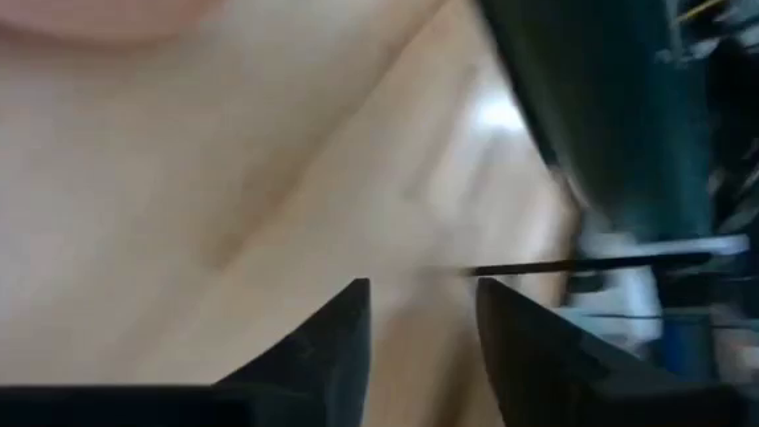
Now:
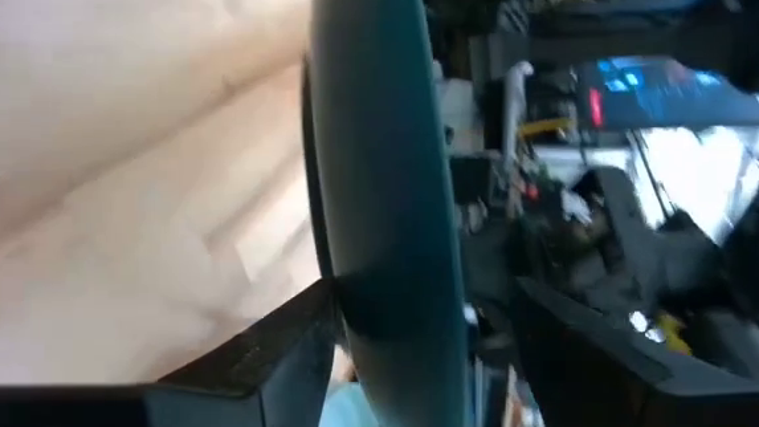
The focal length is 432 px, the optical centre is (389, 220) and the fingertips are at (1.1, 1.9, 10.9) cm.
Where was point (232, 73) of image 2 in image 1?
[391, 33]
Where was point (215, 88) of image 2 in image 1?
[377, 56]
